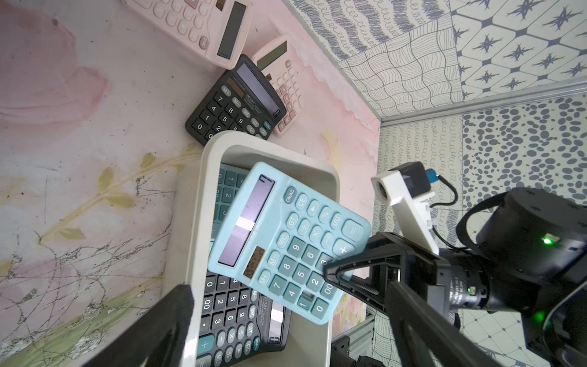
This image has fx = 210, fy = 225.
Can I get the width of the blue calculator near (286, 231)? Tell me briefly. Probably around 4.6 inches.
Of the blue calculator near (286, 231) and the black calculator near (241, 105), which has the smaller depth? Answer in a sentence. Pretty sure it's the blue calculator.
Now find how far the blue calculator near (286, 231) is from the black calculator near (241, 105). Tell me briefly. Somewhere around 8.6 inches.
